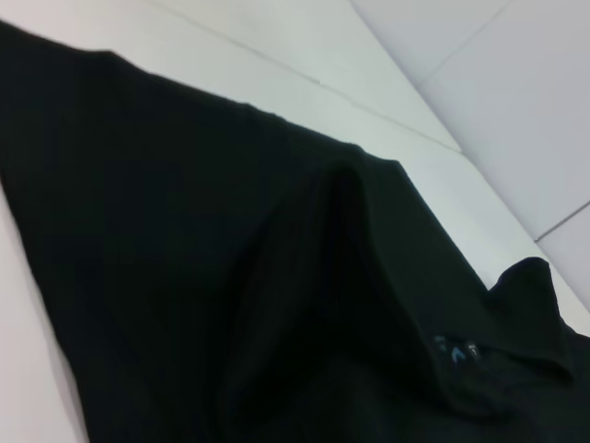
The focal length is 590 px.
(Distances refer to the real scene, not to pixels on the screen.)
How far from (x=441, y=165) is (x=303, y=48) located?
276 mm

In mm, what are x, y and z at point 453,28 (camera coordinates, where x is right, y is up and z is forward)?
(293, 356, 1112)

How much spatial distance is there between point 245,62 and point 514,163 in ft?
2.00

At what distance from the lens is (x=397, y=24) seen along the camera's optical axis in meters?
1.18

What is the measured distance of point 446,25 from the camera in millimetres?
1121

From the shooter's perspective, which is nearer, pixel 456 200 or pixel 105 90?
pixel 105 90

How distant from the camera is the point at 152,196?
0.33m

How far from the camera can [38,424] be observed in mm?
205

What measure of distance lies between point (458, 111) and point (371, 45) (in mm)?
203

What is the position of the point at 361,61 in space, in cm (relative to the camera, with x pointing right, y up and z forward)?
(10.7, 25.9, 96.7)

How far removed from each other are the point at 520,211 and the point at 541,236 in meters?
0.06

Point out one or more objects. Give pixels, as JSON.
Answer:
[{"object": "label", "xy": [455, 351]}]

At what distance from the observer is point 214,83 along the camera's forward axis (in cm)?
50.7

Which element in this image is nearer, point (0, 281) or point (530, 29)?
point (0, 281)

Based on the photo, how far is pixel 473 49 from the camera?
108.7 centimetres

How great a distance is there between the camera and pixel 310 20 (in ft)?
2.96

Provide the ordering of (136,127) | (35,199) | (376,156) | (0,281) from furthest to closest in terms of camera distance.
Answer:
(376,156) → (136,127) → (35,199) → (0,281)

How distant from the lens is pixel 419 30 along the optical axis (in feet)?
3.79
